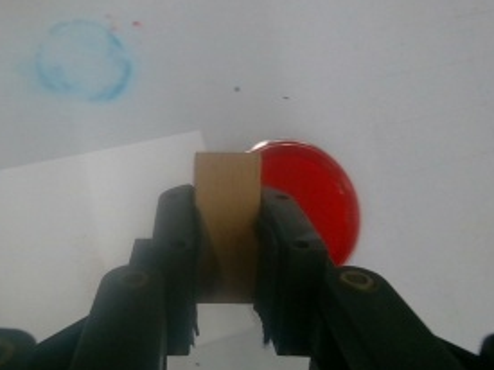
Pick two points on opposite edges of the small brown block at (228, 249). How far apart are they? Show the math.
Physical span ≈ 3.5 cm
Opposite edges: (228, 153), (228, 302)
Span in pixels = 302 - 153 = 149 px
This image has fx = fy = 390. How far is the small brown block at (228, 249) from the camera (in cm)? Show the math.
Distance = focal length * physical span / span in pixels = 390 * 3.5 / 149 = 9.2 cm
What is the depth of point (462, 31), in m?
0.251
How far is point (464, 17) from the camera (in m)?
0.252
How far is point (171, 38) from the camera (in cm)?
21.5
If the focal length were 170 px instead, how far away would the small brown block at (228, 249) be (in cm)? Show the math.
Distance = focal length * physical span / span in pixels = 170 * 3.5 / 149 = 4.0 cm
